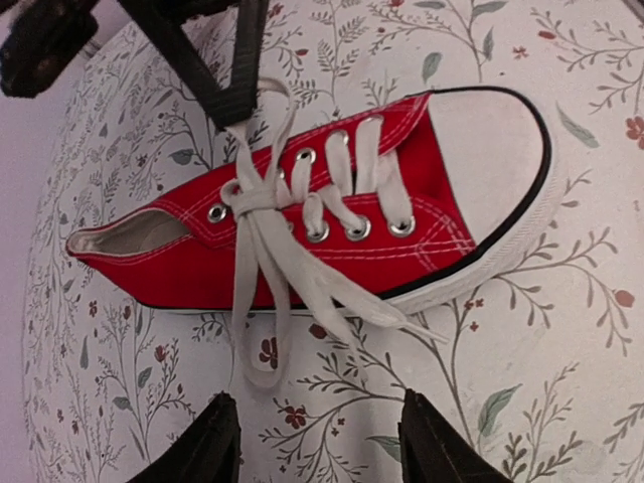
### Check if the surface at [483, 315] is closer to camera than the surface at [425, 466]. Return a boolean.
false

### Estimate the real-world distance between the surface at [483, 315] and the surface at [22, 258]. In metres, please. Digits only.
0.559

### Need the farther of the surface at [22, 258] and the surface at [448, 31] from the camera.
surface at [22, 258]

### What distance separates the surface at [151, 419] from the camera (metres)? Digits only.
0.199

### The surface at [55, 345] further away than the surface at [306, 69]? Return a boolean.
true

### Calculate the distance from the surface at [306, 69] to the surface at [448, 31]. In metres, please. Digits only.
0.099

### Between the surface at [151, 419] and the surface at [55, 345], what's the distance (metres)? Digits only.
0.188

